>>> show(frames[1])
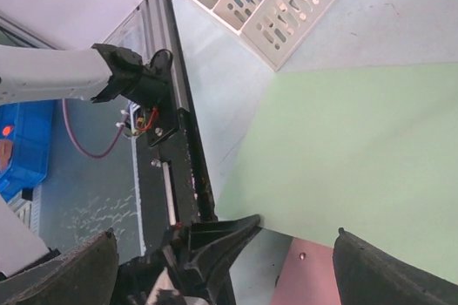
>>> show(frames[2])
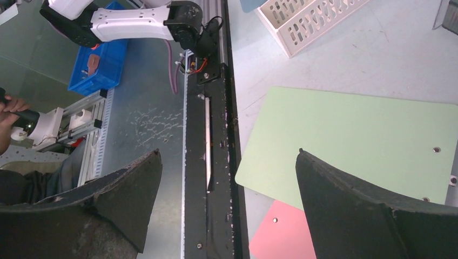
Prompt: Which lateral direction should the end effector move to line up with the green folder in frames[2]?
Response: Right.

